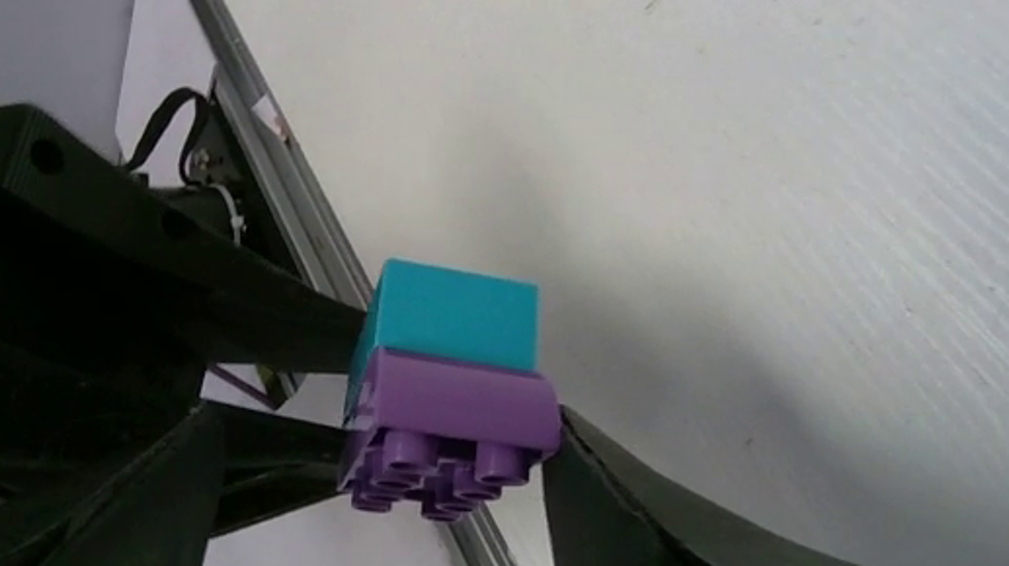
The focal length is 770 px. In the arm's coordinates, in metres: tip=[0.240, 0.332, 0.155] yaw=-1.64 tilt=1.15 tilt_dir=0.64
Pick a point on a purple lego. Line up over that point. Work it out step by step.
Purple lego: pixel (445, 434)
Going straight down, the gripper lands at: (774, 359)
Error right in the image ~ 0.024 m, after correcting for the viewing angle (in raw pixels, the point is left of the landing spot)
Error up in the image ~ 0.002 m
Image right, in the arm's axes = (cos(yaw), sin(yaw)) = (cos(-1.64), sin(-1.64)) = (-0.069, -0.998)
Image up, in the arm's axes = (-sin(yaw), cos(yaw)) = (0.998, -0.069)
Move = error right * image right + error up * image up = 0.024 * (-0.069, -0.998) + 0.002 * (0.998, -0.069) = (0.000, -0.024) m
Target = tip + move = (0.240, 0.332) + (0.000, -0.024) = (0.240, 0.308) m
Distance to move = sqrt(0.000**2 + (-0.024)**2) = 0.024 m
Lined up to begin with (within 0.02 m)? 0.024 >= 0.02, so no
